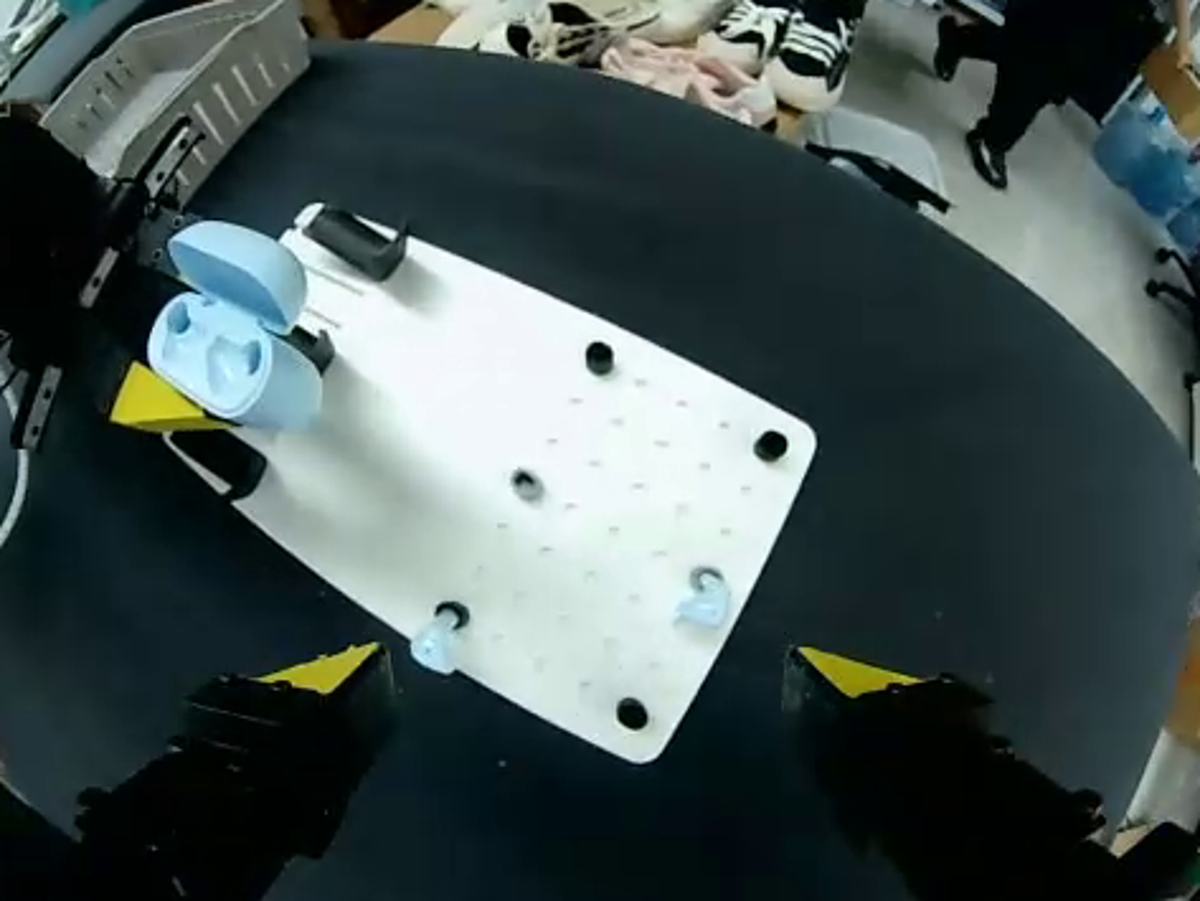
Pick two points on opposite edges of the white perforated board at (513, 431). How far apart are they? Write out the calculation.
True span: about 15.8 cm
Endpoints: (411, 636), (575, 309)
Apparent span = sqrt((575 - 411)^2 + (636 - 309)^2) = 366 px
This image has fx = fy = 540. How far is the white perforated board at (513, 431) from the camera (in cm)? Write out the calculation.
Depth = focal length * true span / apparent span = 540 * 15.8 / 366 = 23.3 cm
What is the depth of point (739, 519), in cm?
21.1
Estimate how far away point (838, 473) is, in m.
0.223
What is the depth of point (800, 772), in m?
0.193
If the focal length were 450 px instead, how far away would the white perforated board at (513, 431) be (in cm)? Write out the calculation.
Depth = focal length * true span / apparent span = 450 * 15.8 / 366 = 19.4 cm
